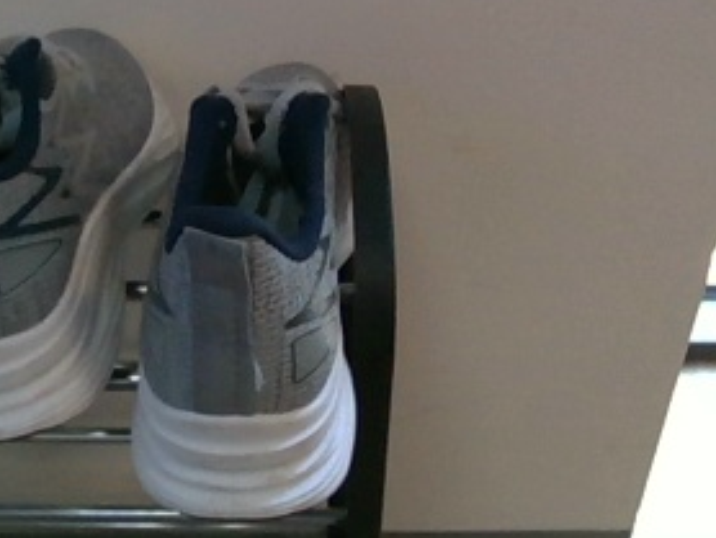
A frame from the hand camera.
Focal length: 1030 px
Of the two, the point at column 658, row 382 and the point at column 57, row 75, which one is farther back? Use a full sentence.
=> When the point at column 658, row 382 and the point at column 57, row 75 are compared by camera distance, the farther is the point at column 658, row 382.
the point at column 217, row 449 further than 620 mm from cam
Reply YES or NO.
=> NO.
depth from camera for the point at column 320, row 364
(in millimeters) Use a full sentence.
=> The picture puts the point at column 320, row 364 at a depth of 385 mm.
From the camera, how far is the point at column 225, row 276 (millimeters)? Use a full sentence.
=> The scene depth at the point at column 225, row 276 is 352 mm.
